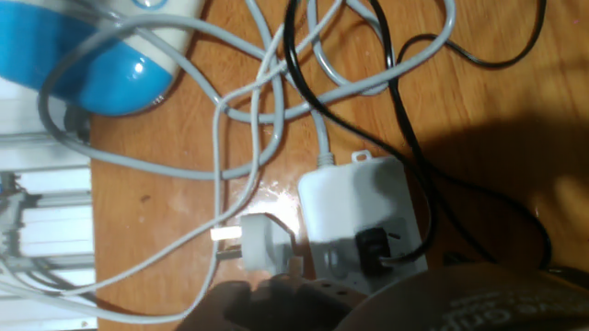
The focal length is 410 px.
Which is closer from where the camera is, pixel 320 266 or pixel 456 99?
pixel 320 266

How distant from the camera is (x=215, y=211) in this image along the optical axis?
0.277 metres

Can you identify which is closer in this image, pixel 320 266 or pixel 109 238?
pixel 320 266

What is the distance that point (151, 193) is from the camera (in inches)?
11.76

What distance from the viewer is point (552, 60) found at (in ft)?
0.986

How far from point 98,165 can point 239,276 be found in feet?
0.425

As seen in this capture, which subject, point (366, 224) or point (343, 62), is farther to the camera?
point (343, 62)

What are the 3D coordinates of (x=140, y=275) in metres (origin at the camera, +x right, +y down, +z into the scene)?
(-0.113, 0.076, 0.295)

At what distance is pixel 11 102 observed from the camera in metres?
0.311

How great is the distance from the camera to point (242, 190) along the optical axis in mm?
296

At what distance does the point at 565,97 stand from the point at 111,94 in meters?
0.317

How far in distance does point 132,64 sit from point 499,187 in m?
0.266

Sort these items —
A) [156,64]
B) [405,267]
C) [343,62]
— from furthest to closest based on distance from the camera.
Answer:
[343,62]
[156,64]
[405,267]

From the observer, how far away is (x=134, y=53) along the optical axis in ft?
0.912

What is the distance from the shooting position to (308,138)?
30.0cm

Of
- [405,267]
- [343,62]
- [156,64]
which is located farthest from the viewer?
[343,62]

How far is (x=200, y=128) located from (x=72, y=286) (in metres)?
0.145

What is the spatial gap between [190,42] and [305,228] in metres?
0.160

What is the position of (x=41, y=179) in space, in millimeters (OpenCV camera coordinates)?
(-189, 9, 305)

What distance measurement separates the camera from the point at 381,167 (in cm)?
26.6

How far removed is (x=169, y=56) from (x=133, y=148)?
2.85 inches

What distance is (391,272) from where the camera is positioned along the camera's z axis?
25.8cm

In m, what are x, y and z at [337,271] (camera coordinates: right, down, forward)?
(0.023, 0.066, 0.263)
